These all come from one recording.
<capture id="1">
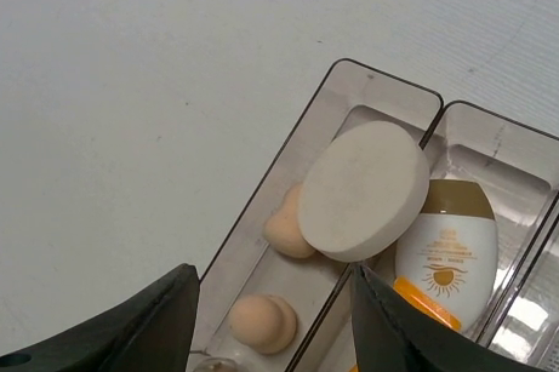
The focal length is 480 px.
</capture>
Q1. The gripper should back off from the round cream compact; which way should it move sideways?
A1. left

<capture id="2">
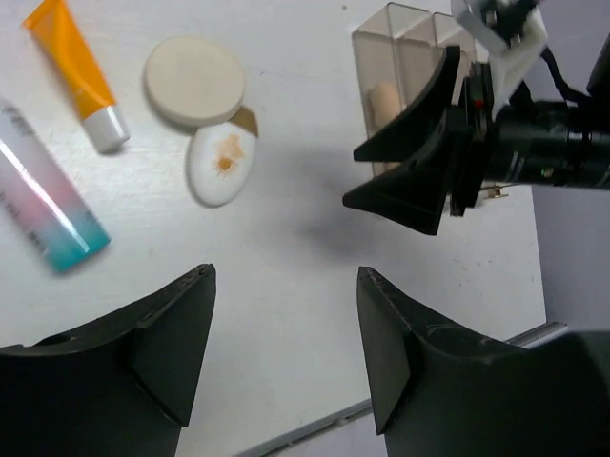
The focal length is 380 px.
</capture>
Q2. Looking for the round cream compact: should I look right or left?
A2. left

